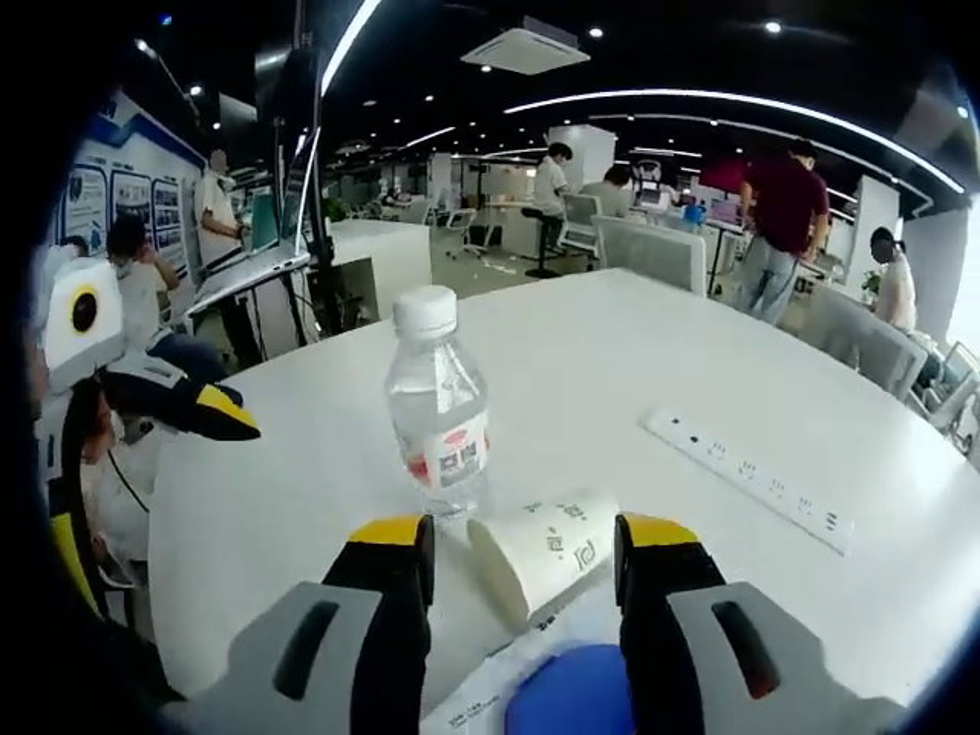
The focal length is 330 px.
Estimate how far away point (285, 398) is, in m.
0.360
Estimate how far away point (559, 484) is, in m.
0.278
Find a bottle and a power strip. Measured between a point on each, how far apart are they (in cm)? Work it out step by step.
Bottle: pixel (437, 389), depth ≈ 16.8 cm
Power strip: pixel (757, 483), depth ≈ 26.5 cm
Offset across the image ≈ 31.8 cm
Depth offset = 26.5 − 16.8 = 9.7 cm
Total distance = √(offset across the image² + depth offset²) = √(31.8² + 9.7²) = 33.2 cm
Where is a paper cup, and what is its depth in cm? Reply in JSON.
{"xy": [536, 550], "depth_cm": 16.2}
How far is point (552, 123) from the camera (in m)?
4.319
